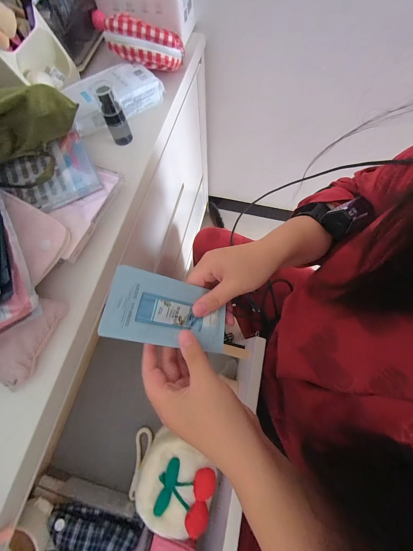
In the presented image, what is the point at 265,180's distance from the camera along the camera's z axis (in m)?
0.99

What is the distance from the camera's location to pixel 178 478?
1.231ft

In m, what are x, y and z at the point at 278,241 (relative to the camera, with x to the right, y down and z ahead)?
(0.086, -0.045, 0.283)

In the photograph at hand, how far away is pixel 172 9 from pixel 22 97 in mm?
375

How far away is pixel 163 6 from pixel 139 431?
2.658 feet

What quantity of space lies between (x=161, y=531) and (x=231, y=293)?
0.34m

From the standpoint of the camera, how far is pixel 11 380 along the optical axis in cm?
26.7

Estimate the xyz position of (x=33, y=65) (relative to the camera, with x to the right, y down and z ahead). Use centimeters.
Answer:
(-33.7, -41.0, 40.2)

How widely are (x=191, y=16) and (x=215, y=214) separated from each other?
2.182ft

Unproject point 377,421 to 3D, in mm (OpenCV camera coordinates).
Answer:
(156, 130, 236)

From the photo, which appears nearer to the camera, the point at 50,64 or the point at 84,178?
the point at 84,178

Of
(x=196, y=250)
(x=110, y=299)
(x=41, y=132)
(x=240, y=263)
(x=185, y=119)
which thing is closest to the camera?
(x=110, y=299)

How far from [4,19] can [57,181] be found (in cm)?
23.7

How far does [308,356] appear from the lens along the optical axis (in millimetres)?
328

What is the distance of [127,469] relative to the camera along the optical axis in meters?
0.44

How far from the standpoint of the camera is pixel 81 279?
334mm

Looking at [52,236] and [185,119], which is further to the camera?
[185,119]

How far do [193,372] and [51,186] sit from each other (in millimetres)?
320

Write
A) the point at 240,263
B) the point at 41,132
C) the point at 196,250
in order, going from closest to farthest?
the point at 240,263 → the point at 41,132 → the point at 196,250

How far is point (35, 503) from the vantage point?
1.209 feet

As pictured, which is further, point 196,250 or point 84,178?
point 196,250

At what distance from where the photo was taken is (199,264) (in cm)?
27.9

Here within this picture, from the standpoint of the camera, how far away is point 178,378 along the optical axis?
0.856 feet
